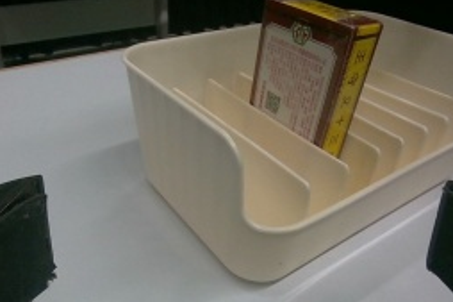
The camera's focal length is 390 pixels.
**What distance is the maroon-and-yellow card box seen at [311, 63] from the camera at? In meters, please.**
0.210 meters

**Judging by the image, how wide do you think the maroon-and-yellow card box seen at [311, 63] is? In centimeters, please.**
6.4 centimeters

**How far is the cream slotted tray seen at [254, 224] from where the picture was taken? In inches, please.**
6.9 inches

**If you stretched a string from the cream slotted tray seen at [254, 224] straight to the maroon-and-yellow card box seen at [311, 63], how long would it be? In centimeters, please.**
9.7 centimeters

